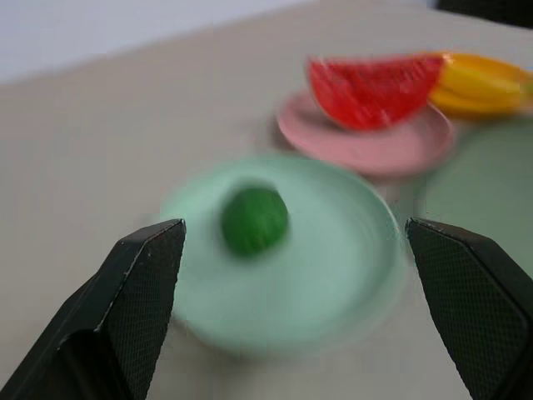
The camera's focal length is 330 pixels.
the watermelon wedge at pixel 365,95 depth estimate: 0.359 m
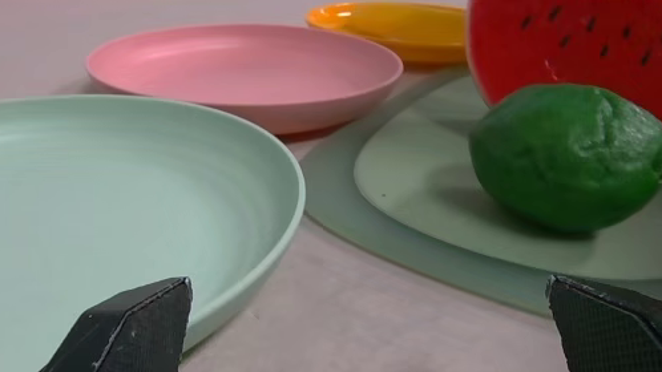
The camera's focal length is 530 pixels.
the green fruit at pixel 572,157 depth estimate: 0.166 m
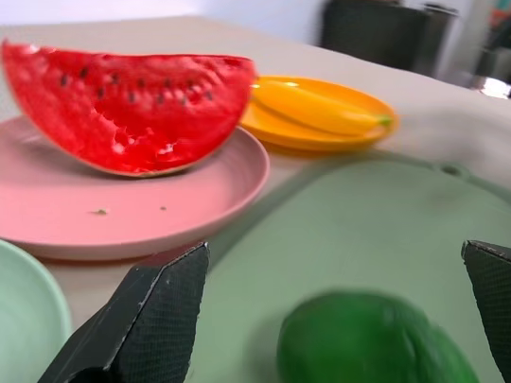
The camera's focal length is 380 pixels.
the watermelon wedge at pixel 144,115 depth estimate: 0.249 m
